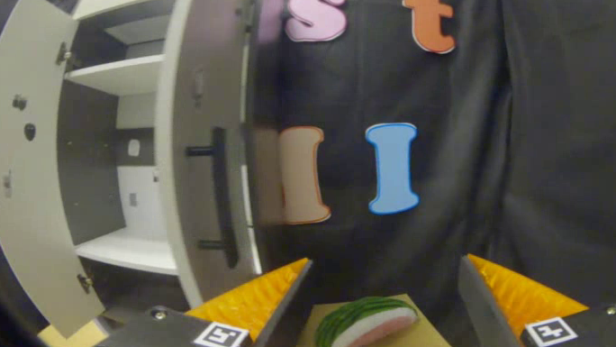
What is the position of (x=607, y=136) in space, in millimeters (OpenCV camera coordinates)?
(813, -90, 470)

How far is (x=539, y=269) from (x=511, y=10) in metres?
1.15

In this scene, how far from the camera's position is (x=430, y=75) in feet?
2.81

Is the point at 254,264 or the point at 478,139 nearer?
the point at 254,264

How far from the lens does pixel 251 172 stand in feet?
1.59

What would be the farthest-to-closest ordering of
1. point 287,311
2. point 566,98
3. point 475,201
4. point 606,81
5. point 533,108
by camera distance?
point 475,201 > point 533,108 > point 566,98 > point 606,81 > point 287,311

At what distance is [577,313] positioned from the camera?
0.178ft

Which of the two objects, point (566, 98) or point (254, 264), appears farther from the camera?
point (566, 98)

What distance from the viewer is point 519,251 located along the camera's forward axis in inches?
32.45

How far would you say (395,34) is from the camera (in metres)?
0.83

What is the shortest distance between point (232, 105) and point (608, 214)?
0.98 meters

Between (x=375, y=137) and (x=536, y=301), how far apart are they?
827 mm

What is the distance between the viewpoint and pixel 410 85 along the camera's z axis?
2.815 feet

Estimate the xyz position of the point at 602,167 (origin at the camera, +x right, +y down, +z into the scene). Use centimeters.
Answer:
(80.9, 1.1, 49.4)

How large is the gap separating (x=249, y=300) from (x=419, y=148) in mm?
876

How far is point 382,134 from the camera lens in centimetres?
87.4

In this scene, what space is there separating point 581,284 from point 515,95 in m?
0.81

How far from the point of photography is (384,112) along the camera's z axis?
2.837 feet

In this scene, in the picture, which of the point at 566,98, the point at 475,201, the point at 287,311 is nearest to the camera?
the point at 287,311

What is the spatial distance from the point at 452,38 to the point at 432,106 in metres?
0.32

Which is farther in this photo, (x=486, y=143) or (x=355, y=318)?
(x=486, y=143)

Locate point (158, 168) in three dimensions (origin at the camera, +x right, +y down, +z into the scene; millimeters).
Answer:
(-135, -1, 234)

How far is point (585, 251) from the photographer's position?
21.47 inches
